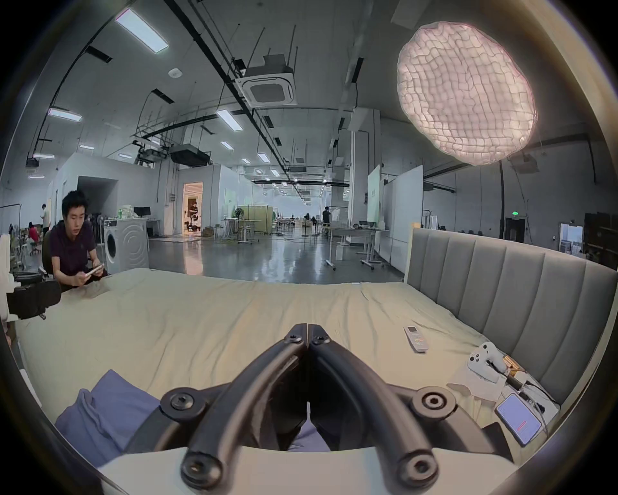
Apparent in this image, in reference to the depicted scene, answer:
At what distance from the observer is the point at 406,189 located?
2.778 m

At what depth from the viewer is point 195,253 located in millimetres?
3848

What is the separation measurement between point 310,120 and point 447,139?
6484 millimetres

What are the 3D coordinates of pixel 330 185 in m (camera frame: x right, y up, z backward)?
(0.842, 2.472, -6.968)

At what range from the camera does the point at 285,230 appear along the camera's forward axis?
7.018 metres

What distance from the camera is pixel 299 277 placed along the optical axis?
270.3 centimetres

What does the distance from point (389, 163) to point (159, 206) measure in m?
9.383

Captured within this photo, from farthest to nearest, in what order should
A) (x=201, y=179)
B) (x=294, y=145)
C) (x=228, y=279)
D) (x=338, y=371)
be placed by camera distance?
1. (x=294, y=145)
2. (x=201, y=179)
3. (x=228, y=279)
4. (x=338, y=371)

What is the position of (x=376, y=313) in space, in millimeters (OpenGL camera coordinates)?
(276, -269, -690)

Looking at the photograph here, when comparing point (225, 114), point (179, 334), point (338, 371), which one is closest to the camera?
point (338, 371)

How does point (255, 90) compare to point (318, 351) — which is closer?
point (318, 351)

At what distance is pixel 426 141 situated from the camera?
5.682 metres

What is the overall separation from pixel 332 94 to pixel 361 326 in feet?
20.154

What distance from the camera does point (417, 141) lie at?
578.3 cm

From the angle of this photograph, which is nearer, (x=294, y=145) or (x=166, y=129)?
(x=166, y=129)

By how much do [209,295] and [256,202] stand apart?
6.893m

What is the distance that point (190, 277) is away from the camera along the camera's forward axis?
3.147ft

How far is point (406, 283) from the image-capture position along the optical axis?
1.043 metres

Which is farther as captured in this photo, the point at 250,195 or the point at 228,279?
the point at 250,195

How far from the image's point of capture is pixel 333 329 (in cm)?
58.3

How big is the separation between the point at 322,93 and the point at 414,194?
4419mm

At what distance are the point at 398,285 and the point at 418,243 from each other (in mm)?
277

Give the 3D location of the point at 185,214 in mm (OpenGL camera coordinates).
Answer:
(-5099, 1390, -6388)
